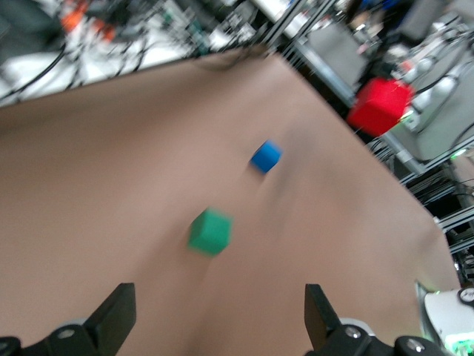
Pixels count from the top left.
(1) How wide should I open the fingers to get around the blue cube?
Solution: Something like 5.3 cm.
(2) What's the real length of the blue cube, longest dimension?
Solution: It's about 7.5 cm long.
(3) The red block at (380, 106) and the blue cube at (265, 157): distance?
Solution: Estimated: 37.9 cm.
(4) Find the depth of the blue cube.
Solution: Close to 67.7 cm.
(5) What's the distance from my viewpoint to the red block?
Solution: About 31.0 cm from the camera.
